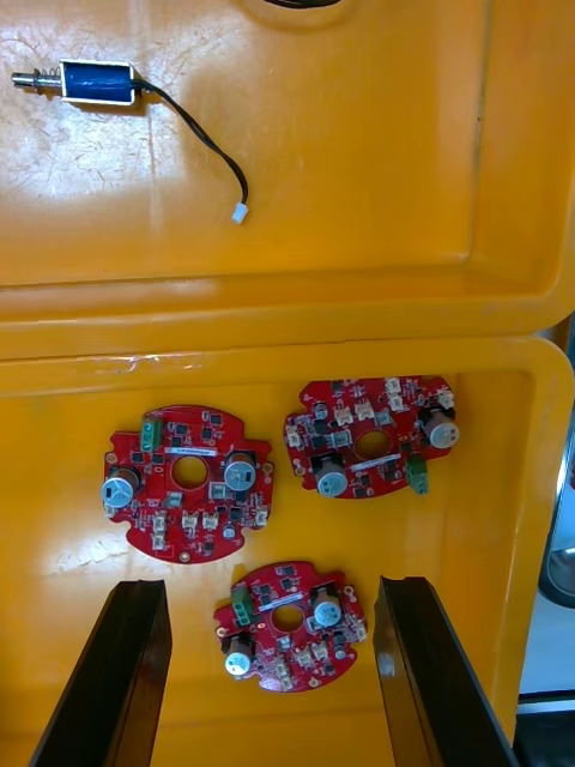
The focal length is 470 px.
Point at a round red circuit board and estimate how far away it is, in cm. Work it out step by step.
Location: (158, 515)
Opposite edges: (104, 477), (270, 491)
Apparent size = sqrt((270 - 104)^2 + (491 - 477)^2) = 167 px
Real size ≈ 8.8 cm
Depth = focal length * real size / apparent size = 470 * 8.8 / 167 = 24.8 cm
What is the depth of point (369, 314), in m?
0.18
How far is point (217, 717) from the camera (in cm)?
32.5
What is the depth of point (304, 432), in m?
0.25
